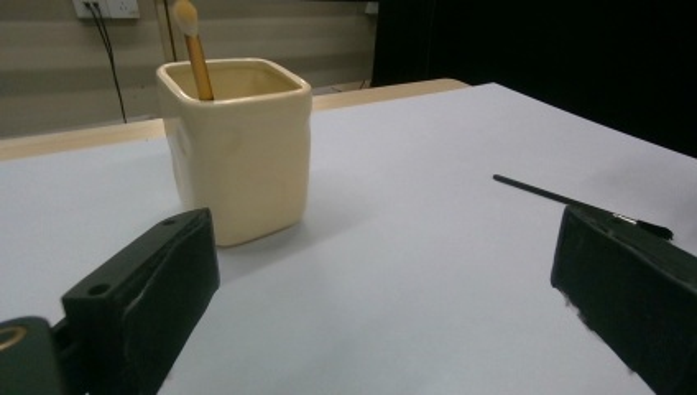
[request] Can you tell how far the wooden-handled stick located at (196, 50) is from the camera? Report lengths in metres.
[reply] about 0.172 m
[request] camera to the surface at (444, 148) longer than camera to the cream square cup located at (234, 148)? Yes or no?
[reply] yes
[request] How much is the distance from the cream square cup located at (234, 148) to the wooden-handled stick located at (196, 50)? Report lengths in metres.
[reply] about 0.057 m
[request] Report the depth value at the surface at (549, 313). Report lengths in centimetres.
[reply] about 23.9 cm
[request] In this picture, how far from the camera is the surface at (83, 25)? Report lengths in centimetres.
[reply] about 108.9 cm
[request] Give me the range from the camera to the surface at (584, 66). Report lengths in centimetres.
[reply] about 98.3 cm
